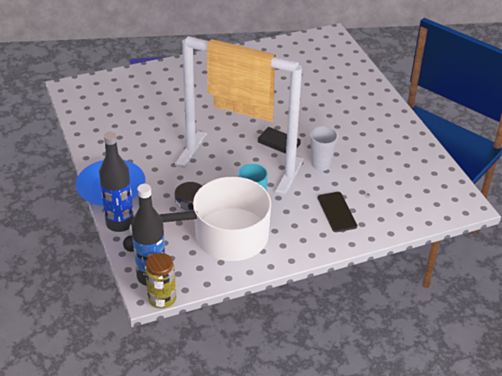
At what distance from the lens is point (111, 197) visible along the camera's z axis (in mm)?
2280

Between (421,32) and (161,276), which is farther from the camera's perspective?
(421,32)

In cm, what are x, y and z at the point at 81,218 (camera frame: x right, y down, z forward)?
(-69.6, 12.8, 366.7)

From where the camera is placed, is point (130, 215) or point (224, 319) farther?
point (224, 319)

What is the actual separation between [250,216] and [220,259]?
0.17 metres

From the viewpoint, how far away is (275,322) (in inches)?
129.58

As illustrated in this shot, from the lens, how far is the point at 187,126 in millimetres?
2538

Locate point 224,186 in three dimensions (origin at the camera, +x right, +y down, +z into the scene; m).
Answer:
(-0.070, -0.003, 2.380)

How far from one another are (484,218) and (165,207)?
0.87 meters

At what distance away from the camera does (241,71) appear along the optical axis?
7.652 ft

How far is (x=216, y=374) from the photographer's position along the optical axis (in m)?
3.12

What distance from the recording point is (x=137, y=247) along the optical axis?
84.50 inches

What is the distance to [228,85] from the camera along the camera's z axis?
237.9cm

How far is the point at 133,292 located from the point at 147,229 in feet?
0.67

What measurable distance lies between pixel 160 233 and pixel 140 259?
9.6 cm

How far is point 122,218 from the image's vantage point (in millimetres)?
2335

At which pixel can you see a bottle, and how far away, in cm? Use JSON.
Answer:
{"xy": [146, 232], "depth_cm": 210.1}

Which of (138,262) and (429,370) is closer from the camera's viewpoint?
(138,262)
